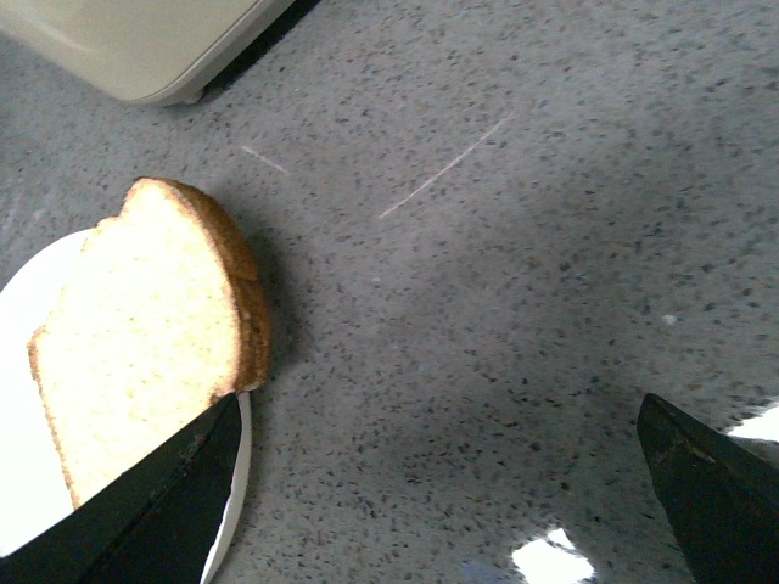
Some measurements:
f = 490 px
> so is the bread left of the tool tip or what
Yes
> How far forward until the jaws are level with the bread?
2.7 inches
